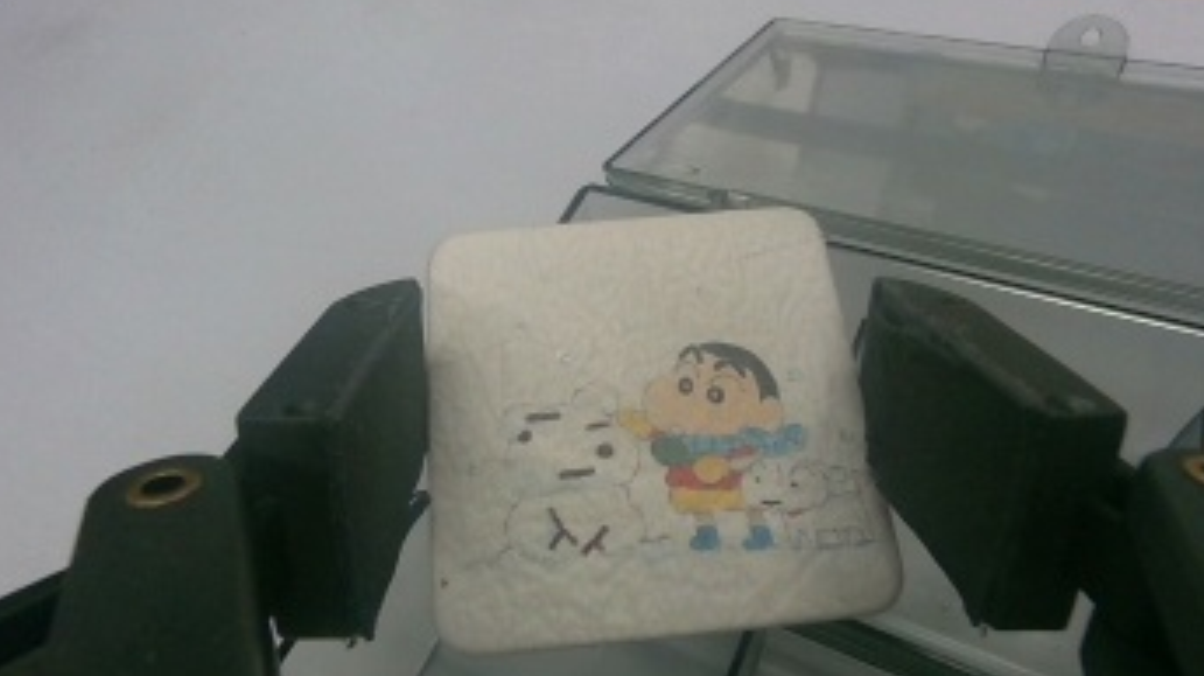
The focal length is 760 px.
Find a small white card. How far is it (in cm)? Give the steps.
Location: (659, 509)
Edges: (431, 447), (860, 407)
Size in pixels = sqrt((860 - 431)^2 + (447 - 407)^2) = 431 px
Real size ≈ 5.1 cm
Depth = focal length * real size / size in pixels = 760 * 5.1 / 431 = 9.0 cm
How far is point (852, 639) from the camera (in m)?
0.136
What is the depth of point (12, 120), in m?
0.312
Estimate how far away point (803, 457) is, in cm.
8.8
